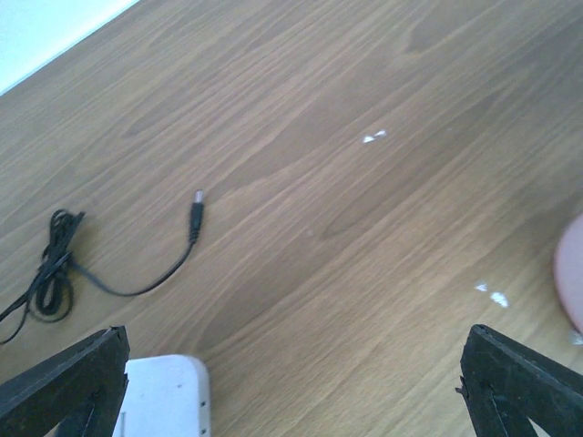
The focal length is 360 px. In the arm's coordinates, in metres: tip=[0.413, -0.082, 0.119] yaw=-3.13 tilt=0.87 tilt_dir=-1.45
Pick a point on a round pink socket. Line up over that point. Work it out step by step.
Round pink socket: at (569, 250)
Going straight down, the gripper lands at: (320, 365)
Gap right in the picture ≈ 0.139 m
Gap up in the picture ≈ 0.054 m
Picture right, in the arm's axes = (cos(yaw), sin(yaw)) = (cos(-3.13), sin(-3.13)) = (-1.000, -0.012)
Picture up, in the arm's axes = (-sin(yaw), cos(yaw)) = (0.012, -1.000)
Move = gap right × picture right + gap up × picture up = 0.139 × (-1.000, -0.012) + 0.054 × (0.012, -1.000) = (-0.138, -0.056) m
New position = tip + move = (0.413, -0.082) + (-0.138, -0.056) = (0.275, -0.138) m
Length of the move = √((-0.138)² + (-0.056)²) = 0.149 m
Already lined up (within 0.02 m)? 0.149 ≥ 0.02, so no
